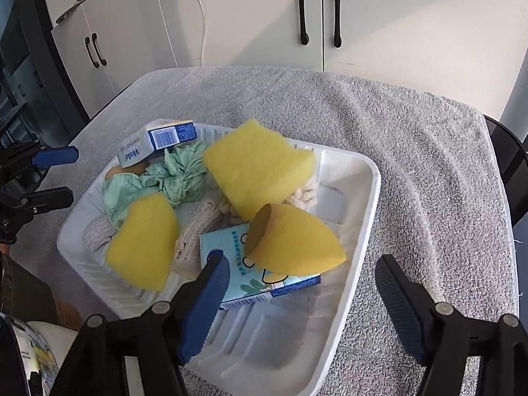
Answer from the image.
- Please identify which of the cone-shaped yellow sponge and the light-blue tissue pack is nearest the camera.
- The cone-shaped yellow sponge.
- Not the length, the width: how wide is the cone-shaped yellow sponge?
- Roughly 3.7 cm.
- What's the biggest dimension of the cone-shaped yellow sponge?
- Roughly 5.3 cm.
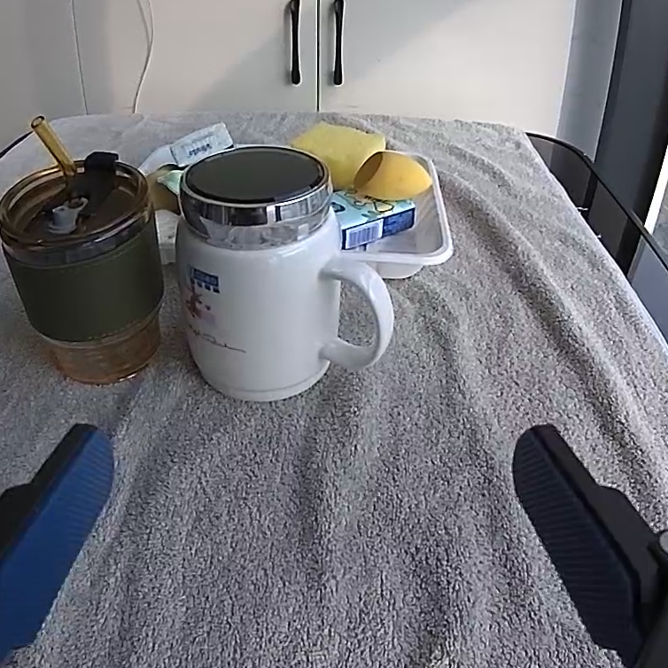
- Please identify which of the white tray and the mug is nearest the camera.
- The mug.
- Not the length, the width: how wide is the mug?
- Roughly 9.0 cm.
- What's the biggest dimension of the mug?
- Roughly 13.7 cm.
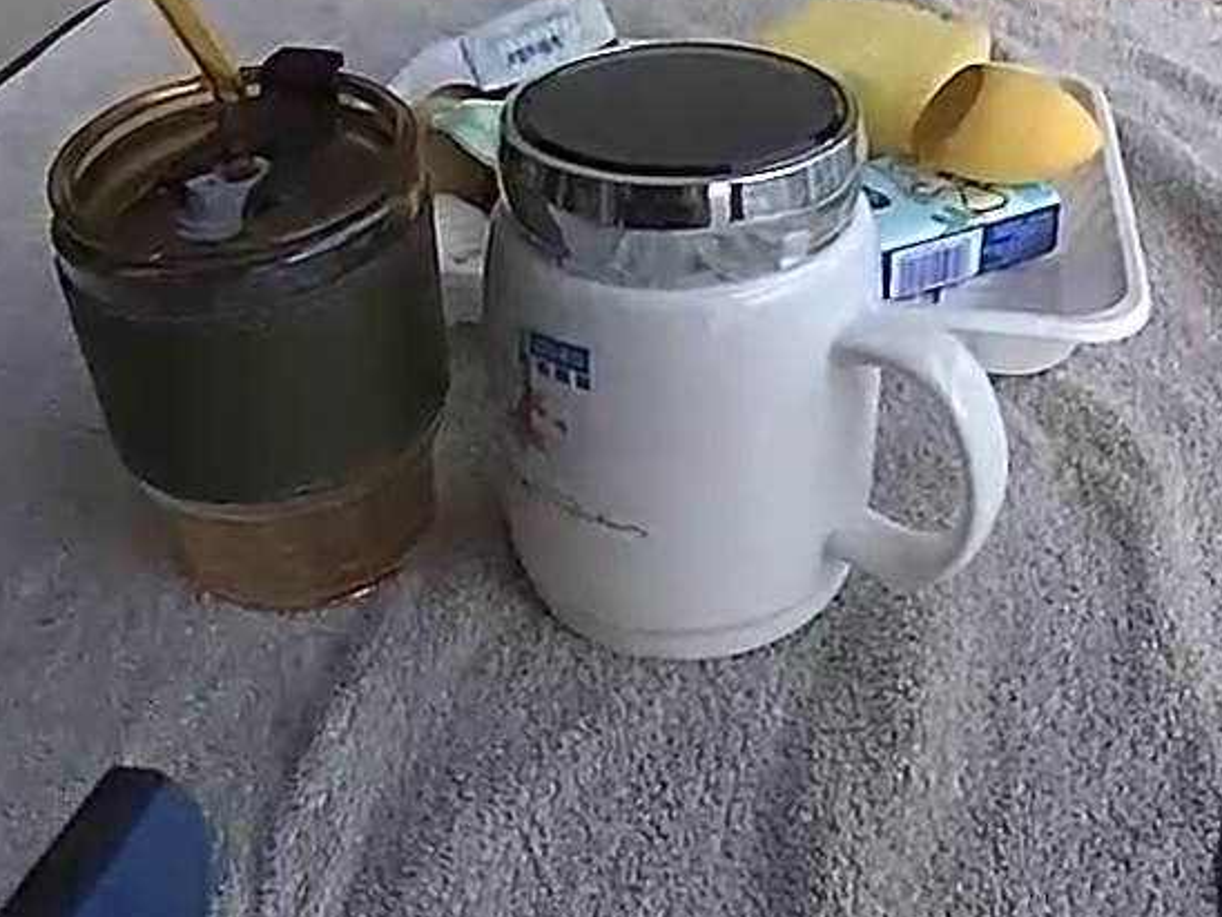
- Not the length, the width: how wide is the white lidded mug?
- Roughly 8.6 cm.
- What's the biggest dimension of the white lidded mug?
- Roughly 13.5 cm.
